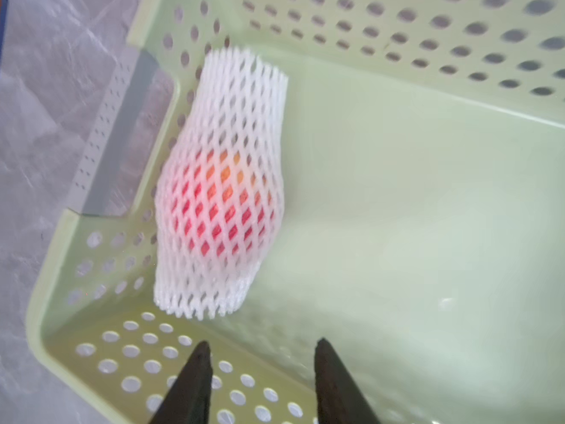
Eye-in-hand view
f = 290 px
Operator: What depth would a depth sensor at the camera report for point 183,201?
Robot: Roughly 14.1 centimetres
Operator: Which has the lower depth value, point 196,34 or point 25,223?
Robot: Point 196,34
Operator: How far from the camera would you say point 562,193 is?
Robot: Roughly 16.5 centimetres
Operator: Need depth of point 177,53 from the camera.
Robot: Roughly 14.9 centimetres
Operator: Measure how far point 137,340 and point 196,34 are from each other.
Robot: Roughly 16.7 centimetres
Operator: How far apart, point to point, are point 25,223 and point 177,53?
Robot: Roughly 20.8 centimetres
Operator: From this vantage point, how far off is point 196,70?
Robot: Roughly 16.7 centimetres
